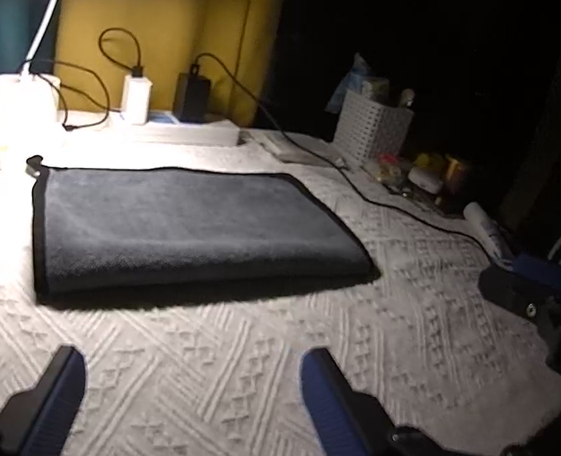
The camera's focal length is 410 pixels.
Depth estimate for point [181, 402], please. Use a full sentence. Point [181, 402] lies at roughly 8.2 inches from the camera.
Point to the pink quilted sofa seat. There isn't a pink quilted sofa seat in this view.
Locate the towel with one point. [192, 231]
